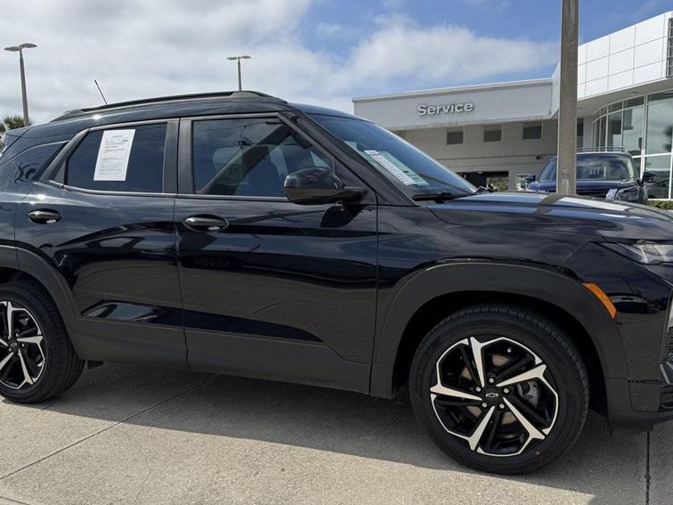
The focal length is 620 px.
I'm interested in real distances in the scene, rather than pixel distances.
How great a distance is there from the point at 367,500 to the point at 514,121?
113 feet

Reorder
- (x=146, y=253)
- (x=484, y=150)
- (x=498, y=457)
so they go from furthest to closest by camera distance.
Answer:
(x=484, y=150) → (x=146, y=253) → (x=498, y=457)

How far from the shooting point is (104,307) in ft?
11.9

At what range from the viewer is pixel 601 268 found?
260 cm

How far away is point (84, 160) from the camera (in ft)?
12.6

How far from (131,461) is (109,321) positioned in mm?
896

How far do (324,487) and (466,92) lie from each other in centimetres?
3391

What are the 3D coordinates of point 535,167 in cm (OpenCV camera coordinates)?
(1169, -495, 3693)

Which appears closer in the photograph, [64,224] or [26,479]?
[26,479]

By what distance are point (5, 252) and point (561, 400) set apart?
3328 mm

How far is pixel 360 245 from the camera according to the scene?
2.99 m

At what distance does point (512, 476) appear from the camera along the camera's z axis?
9.36ft

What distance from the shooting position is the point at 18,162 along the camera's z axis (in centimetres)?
407

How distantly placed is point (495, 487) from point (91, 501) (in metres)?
1.80

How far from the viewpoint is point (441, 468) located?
2945 mm

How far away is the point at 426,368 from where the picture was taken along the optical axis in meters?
2.89

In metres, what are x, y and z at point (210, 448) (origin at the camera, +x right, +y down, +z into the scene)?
(-0.66, 1.03, 3.23)

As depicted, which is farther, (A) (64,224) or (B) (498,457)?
(A) (64,224)

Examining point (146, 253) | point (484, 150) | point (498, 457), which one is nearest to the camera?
point (498, 457)

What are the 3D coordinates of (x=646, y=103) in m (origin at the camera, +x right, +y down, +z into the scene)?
(11.94, -5.70, 24.31)

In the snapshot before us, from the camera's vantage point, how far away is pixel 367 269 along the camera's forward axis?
2971mm

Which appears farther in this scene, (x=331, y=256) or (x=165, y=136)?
(x=165, y=136)

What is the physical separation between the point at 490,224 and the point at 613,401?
930 mm
